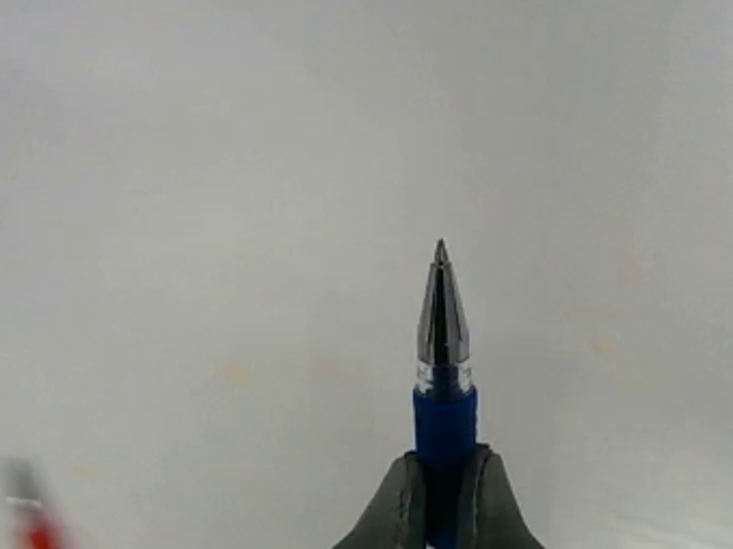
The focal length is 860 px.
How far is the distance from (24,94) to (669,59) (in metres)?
0.217

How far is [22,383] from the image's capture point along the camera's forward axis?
32.5cm

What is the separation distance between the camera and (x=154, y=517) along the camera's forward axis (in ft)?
0.999

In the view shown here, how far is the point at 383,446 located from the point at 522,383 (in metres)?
0.050

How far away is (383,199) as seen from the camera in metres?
0.268

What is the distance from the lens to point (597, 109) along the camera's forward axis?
24.1 cm

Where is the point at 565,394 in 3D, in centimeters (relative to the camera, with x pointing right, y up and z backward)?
(5.9, -3.5, -24.6)

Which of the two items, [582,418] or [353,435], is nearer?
[582,418]

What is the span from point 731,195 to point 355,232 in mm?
112

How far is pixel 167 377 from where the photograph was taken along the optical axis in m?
0.300

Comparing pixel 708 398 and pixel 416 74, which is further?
pixel 416 74

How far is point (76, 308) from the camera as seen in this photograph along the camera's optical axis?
31.4 centimetres

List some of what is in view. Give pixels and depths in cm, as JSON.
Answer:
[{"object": "blue pen", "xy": [442, 407], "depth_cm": 13.4}]

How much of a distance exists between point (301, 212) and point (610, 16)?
110 mm

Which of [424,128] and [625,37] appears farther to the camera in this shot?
[424,128]

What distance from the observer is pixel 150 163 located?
30.0cm

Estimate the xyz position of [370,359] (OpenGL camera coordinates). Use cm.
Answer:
(0.2, -2.7, -27.0)

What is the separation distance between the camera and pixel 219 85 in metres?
0.289
